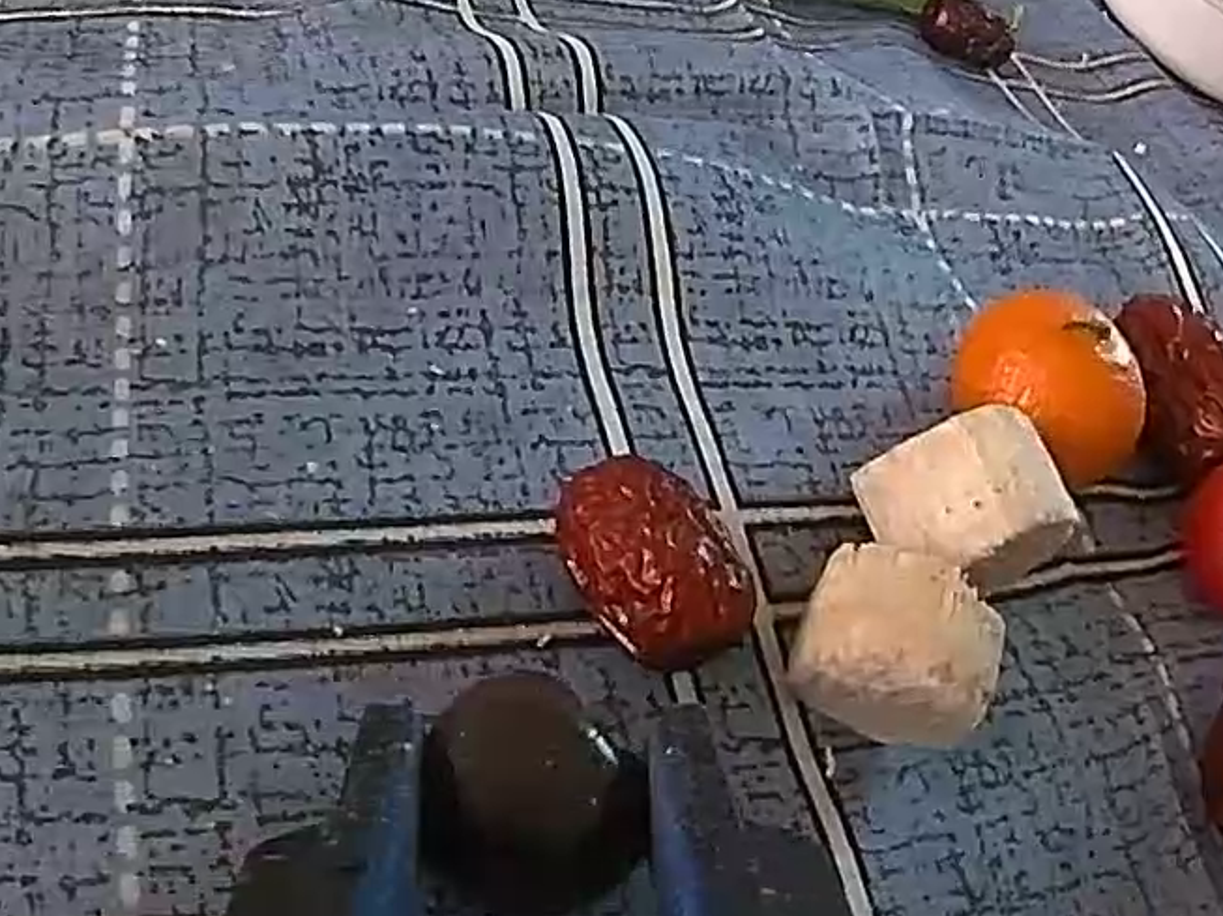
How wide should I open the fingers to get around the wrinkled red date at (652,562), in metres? Around 0.019 metres.
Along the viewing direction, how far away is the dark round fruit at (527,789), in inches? Around 4.5 inches.
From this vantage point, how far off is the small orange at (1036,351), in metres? Around 0.176 metres.
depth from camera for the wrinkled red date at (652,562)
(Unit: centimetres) Around 14.0 centimetres.
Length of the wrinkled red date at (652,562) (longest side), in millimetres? Around 28 millimetres.
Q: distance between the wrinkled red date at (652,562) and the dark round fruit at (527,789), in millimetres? Around 36 millimetres.
